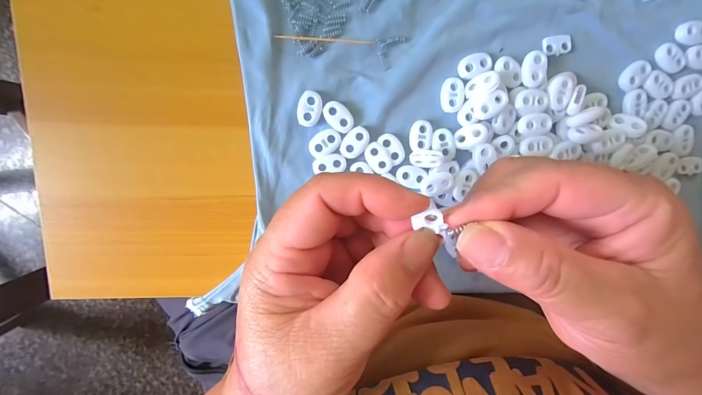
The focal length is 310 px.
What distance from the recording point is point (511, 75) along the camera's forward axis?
20.3 centimetres

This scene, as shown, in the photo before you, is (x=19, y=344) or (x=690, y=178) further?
(x=19, y=344)

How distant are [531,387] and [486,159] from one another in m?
0.131

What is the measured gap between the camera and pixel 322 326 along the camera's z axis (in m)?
0.112

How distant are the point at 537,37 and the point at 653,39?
8.4 centimetres

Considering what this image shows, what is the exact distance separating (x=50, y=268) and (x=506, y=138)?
0.317m

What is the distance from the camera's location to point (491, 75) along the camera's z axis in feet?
0.638

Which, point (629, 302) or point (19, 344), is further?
point (19, 344)

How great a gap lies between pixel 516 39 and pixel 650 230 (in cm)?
15.4

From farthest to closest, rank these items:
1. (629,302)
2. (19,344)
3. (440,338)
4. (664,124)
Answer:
(19,344), (664,124), (440,338), (629,302)

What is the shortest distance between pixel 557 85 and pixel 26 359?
121.2 cm

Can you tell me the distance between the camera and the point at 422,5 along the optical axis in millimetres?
197

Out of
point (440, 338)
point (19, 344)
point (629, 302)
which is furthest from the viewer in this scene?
point (19, 344)

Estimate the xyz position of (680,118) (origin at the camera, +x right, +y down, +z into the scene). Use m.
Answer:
(0.234, -0.056, 0.217)

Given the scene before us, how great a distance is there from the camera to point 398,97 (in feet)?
0.670

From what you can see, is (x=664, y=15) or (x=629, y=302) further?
(x=664, y=15)

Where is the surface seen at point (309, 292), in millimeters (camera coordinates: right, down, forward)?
(-16, 36, 117)

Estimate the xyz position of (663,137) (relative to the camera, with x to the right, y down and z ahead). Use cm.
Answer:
(22.3, -4.2, 21.8)

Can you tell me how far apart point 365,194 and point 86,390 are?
1101 mm

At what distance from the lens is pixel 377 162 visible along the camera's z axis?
20.7cm

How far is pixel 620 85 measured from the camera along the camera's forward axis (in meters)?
0.214

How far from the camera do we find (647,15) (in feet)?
0.688

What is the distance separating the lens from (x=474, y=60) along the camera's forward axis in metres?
0.201
